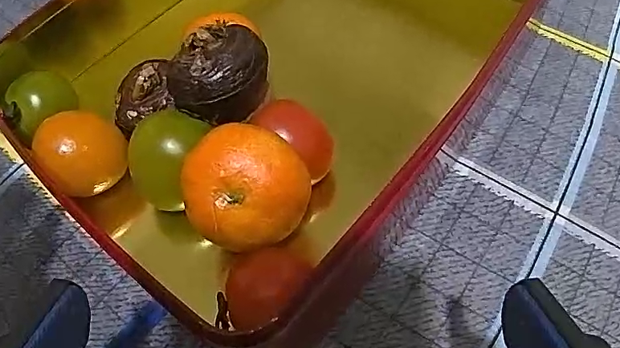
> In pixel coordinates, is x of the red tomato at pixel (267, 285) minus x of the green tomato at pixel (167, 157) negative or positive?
Positive.
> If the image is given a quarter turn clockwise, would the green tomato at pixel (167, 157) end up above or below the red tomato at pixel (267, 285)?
Above.
